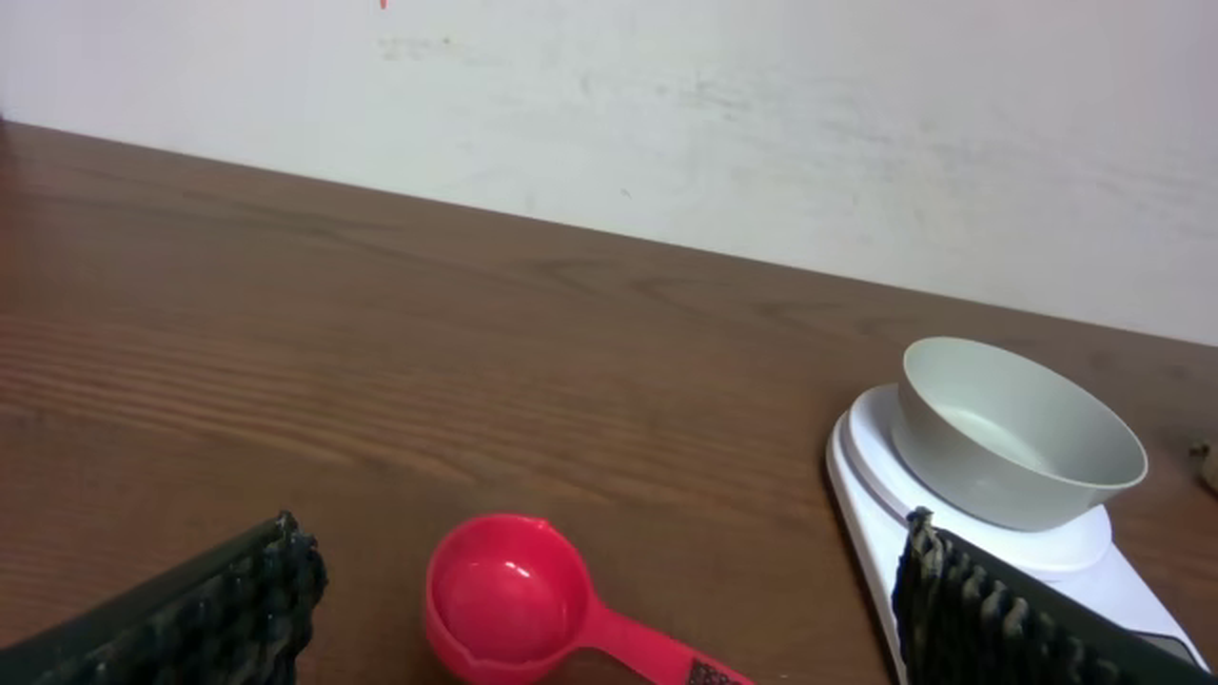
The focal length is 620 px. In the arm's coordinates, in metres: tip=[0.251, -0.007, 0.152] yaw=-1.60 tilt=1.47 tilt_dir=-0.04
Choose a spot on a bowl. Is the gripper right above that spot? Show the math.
Bowl: at (1021, 427)
Going straight down, the gripper lands: below the picture
Gap right in the picture ≈ 0.266 m
Gap up in the picture ≈ 0.222 m
Picture right, in the arm's axes = (cos(yaw), sin(yaw)) = (cos(-1.60), sin(-1.60)) = (-0.029, -1.000)
Picture up, in the arm's axes = (-sin(yaw), cos(yaw)) = (1.000, -0.029)
Move = gap right · picture right + gap up · picture up = 0.266 · (-0.029, -1.000) + 0.222 · (1.000, -0.029) = (0.214, -0.272) m
Target = tip + move = (0.251, -0.007) + (0.214, -0.272) = (0.465, -0.279) m
Length of the move = √(0.214² + (-0.272)²) = 0.346 m
Lined up (within 0.02 m)? 0.346 ≥ 0.02, so no
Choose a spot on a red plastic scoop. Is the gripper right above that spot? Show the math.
Red plastic scoop: at (518, 611)
Going straight down, the gripper lands: below the picture
Gap right in the picture ≈ -0.011 m
Gap up in the picture ≈ 0.096 m
Picture right, in the arm's axes = (cos(yaw), sin(yaw)) = (cos(-1.60), sin(-1.60)) = (-0.029, -1.000)
Picture up, in the arm's axes = (-sin(yaw), cos(yaw)) = (1.000, -0.029)
Move = gap right · picture right + gap up · picture up = -0.011 · (-0.029, -1.000) + 0.096 · (1.000, -0.029) = (0.096, 0.008) m
Target = tip + move = (0.251, -0.007) + (0.096, 0.008) = (0.347, 0.001) m
Length of the move = √(0.096² + 0.008²) = 0.096 m
Lined up (within 0.02 m)? 0.096 ≥ 0.02, so no
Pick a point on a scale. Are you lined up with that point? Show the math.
Scale: at (1068, 554)
Going straight down, the gripper lands: below the picture
Gap right in the picture ≈ 0.255 m
Gap up in the picture ≈ 0.143 m
Picture right, in the arm's axes = (cos(yaw), sin(yaw)) = (cos(-1.60), sin(-1.60)) = (-0.029, -1.000)
Picture up, in the arm's axes = (-sin(yaw), cos(yaw)) = (1.000, -0.029)
Move = gap right · picture right + gap up · picture up = 0.255 · (-0.029, -1.000) + 0.143 · (1.000, -0.029) = (0.136, -0.259) m
Target = tip + move = (0.251, -0.007) + (0.136, -0.259) = (0.387, -0.266) m
Length of the move = √(0.136² + (-0.259)²) = 0.293 m
Lined up (within 0.02 m)? 0.293 ≥ 0.02, so no
